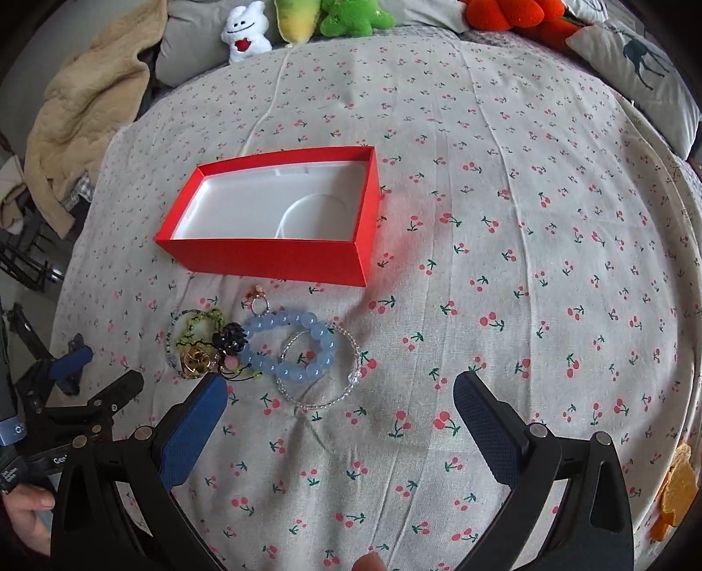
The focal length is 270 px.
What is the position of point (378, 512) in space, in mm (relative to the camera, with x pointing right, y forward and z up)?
(22, 129, -135)

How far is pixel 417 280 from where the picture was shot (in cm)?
18.7

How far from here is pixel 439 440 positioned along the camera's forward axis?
142 mm

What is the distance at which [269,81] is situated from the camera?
0.333 m

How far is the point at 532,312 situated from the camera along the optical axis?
0.160 m

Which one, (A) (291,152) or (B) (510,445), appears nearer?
(B) (510,445)

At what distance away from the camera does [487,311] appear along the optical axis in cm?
16.9

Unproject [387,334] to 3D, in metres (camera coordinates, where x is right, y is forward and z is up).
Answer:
(0.030, 0.179, -0.025)

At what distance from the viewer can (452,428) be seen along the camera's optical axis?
0.474ft

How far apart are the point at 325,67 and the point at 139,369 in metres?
0.480

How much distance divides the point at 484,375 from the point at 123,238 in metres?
0.460

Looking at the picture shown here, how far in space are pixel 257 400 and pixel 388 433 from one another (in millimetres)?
95

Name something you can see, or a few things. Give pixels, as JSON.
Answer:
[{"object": "clear bead bracelet", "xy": [350, 385]}, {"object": "beige blanket", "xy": [84, 113]}, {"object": "blue bead bracelet", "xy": [302, 351]}, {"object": "small ring", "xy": [259, 303]}]

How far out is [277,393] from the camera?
0.179 metres

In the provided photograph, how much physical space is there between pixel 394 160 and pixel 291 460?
272 millimetres

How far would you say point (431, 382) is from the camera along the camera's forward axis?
0.532ft

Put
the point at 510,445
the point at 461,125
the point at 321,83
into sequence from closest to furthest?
the point at 510,445, the point at 461,125, the point at 321,83

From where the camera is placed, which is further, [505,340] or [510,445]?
[505,340]
